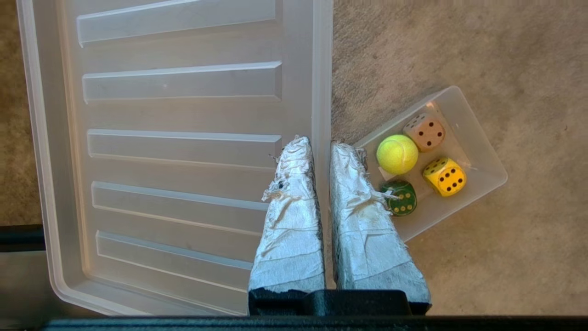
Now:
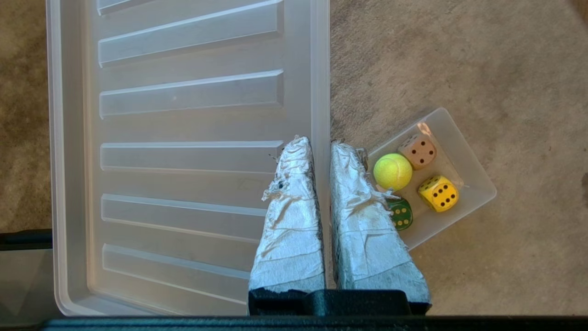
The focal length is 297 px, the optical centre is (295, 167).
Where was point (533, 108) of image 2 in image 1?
[552, 83]
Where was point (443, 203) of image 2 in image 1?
[450, 188]
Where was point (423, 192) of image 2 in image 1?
[429, 176]
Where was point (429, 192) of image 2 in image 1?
[435, 176]
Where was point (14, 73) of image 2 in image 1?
out of view
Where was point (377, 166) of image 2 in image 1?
[381, 148]
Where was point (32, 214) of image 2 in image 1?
[15, 199]
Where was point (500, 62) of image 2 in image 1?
[521, 32]
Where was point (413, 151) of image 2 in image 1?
[420, 133]
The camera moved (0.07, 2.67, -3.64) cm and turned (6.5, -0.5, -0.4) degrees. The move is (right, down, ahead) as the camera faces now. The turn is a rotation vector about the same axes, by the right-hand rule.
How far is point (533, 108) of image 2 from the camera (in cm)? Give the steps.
Match in image 1: (552, 83)
Lens distortion: small
Corrected for the turn = (552, 83) rotated by (-6.5, 0.5, 0.4) degrees = (551, 120)
Shift in x = 551 - 533 = 18 px
Pixels from centre = 551 - 295 = 256 px
Depth = (focal length · move right - pixels from centre · move ahead) / shift = (297 · 0.07 - 256 · (-3.64)) / 18 = (20.79 - (-931.84)) / 18 = 952.63 / 18 = 52.9 cm
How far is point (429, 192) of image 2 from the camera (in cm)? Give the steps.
Match in image 1: (435, 176)
Lens distortion: small
Corrected for the turn = (435, 176) rotated by (-6.5, 0.5, 0.4) degrees = (439, 211)
Shift in y = 211 - 192 = 19 px
Pixels from centre = 211 - 167 = 44 px
Depth = (focal length · move down - pixels from centre · move ahead) / shift = (297 · 2.67 - 44 · (-3.64)) / 19 = (792.99 - (-160.16)) / 19 = 953.15 / 19 = 50.2 cm
